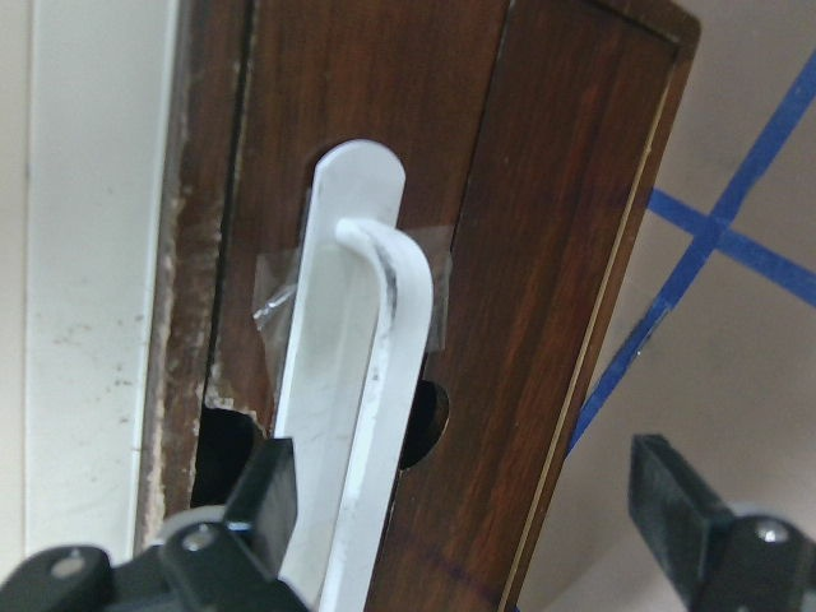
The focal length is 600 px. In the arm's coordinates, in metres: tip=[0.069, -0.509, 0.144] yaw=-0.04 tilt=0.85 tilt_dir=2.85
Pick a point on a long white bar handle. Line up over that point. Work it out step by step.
Long white bar handle: at (361, 319)
Where the gripper would land: (702, 387)
Offset right in the image ≈ -0.031 m
Offset up in the image ≈ 0.034 m
Image right, in the arm's axes = (cos(yaw), sin(yaw)) = (cos(-0.04), sin(-0.04)) = (0.999, -0.040)
Image up, in the arm's axes = (-sin(yaw), cos(yaw)) = (0.040, 0.999)
Move = offset right · image right + offset up · image up = -0.031 · (0.999, -0.040) + 0.034 · (0.040, 0.999) = (-0.030, 0.035) m
Target = tip + move = (0.069, -0.509) + (-0.030, 0.035) = (0.039, -0.474) m
Distance to move = √((-0.030)² + 0.035²) = 0.046 m
Lined up to begin with (within 0.02 m)? 0.046 ≥ 0.02, so no
